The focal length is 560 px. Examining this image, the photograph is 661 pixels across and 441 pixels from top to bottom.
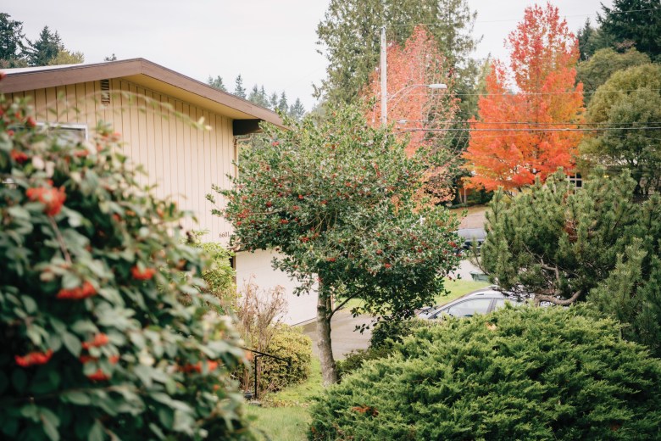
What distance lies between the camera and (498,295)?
45.2 ft

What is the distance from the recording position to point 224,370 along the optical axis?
2430mm

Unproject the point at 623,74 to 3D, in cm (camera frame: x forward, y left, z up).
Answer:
(2847, -1490, 744)

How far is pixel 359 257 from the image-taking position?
898cm

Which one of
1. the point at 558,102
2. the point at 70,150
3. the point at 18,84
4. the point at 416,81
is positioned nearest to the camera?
the point at 70,150

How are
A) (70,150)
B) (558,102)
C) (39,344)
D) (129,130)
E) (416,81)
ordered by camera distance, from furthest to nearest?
(416,81) > (558,102) > (129,130) > (70,150) > (39,344)

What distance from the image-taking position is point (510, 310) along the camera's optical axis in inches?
324

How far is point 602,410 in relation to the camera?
650cm

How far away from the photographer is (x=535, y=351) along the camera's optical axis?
6.86 meters

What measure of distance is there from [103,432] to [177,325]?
0.50 meters

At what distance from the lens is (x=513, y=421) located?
5961 millimetres

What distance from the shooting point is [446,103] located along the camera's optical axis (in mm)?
34000

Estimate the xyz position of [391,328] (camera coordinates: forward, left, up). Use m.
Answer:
(11.35, -1.23, -2.19)

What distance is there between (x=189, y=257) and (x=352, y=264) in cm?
671

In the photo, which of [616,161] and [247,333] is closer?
[247,333]

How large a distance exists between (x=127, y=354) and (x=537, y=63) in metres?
26.2

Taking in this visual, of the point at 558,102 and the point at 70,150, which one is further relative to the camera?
the point at 558,102

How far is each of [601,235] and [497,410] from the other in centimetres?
459

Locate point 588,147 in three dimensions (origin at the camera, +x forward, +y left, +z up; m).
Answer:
(27.00, -12.45, 3.50)

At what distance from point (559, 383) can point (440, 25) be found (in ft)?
116

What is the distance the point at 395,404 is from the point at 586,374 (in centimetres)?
239

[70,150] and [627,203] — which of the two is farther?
[627,203]

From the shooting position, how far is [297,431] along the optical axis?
785cm
